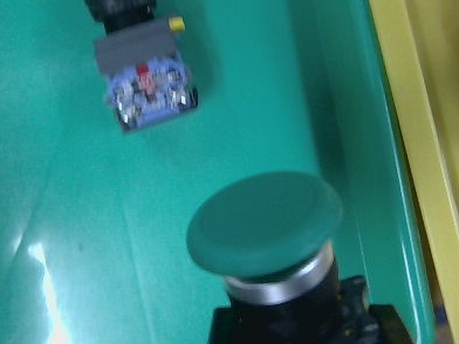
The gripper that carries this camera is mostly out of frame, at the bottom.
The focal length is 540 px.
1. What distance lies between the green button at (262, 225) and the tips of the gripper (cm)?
4.5
